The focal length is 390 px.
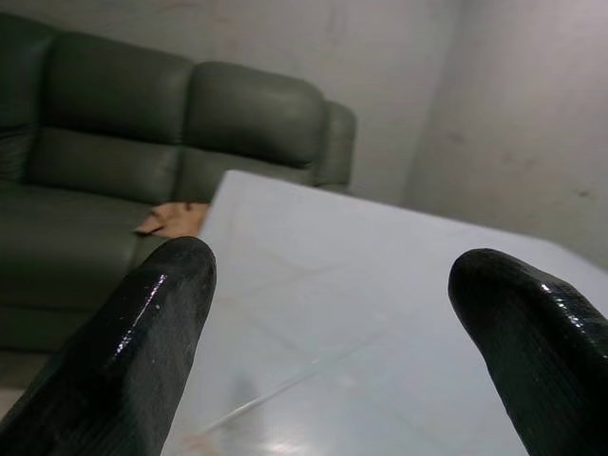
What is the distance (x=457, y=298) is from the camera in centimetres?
9.9

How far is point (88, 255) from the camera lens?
3.029 ft

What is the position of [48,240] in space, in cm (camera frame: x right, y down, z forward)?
(-62.5, 4.0, 91.9)

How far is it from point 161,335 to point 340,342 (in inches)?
11.18

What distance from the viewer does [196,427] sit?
222mm

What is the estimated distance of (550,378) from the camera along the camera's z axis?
6.6cm

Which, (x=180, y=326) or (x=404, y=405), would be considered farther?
(x=404, y=405)

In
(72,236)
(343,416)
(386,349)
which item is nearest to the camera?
(343,416)

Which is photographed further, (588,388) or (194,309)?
(194,309)

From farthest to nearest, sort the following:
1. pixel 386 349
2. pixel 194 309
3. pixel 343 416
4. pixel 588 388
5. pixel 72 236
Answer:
pixel 72 236 > pixel 386 349 > pixel 343 416 > pixel 194 309 > pixel 588 388

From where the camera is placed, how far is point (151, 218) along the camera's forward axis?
3.528 feet

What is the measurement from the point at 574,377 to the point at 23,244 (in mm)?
1100

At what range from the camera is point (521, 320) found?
74mm

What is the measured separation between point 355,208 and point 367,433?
0.600 meters

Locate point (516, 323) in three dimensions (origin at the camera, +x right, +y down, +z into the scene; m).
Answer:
(0.041, 0.020, 0.076)

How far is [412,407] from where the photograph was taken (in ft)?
0.923

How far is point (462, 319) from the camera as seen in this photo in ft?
0.322

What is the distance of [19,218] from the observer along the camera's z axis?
962 mm

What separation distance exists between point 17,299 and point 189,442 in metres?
0.959

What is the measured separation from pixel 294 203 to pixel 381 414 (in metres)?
0.536

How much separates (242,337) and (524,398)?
0.259m

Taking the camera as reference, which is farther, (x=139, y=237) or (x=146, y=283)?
(x=139, y=237)

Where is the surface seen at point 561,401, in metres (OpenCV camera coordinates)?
(0.042, 0.030, 0.064)
